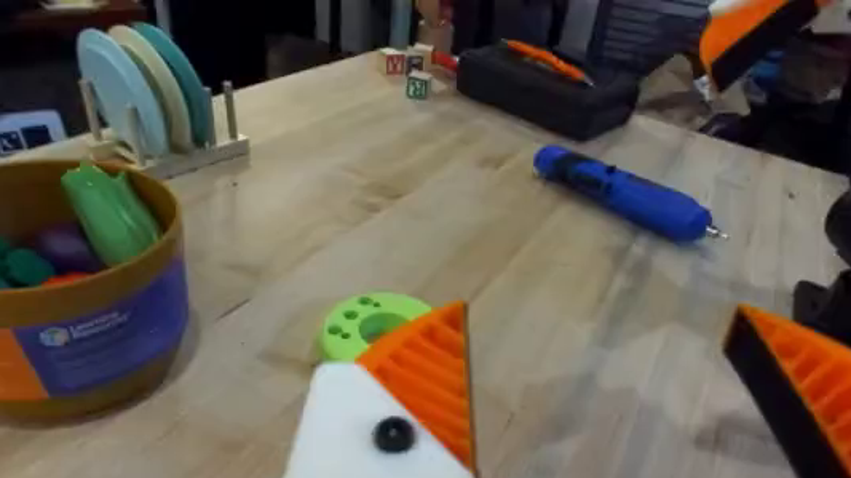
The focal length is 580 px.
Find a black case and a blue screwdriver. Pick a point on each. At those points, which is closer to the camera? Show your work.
Black case: at (573, 109), depth: about 77.5 cm
Blue screwdriver: at (655, 207), depth: about 59.2 cm
Depths: 59.2 < 77.5
Answer: blue screwdriver
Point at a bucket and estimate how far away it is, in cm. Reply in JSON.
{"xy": [66, 344], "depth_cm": 28.6}
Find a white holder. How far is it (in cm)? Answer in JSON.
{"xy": [123, 149], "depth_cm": 56.0}
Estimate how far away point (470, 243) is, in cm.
54.3
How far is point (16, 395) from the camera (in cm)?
29.8
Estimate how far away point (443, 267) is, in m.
0.50
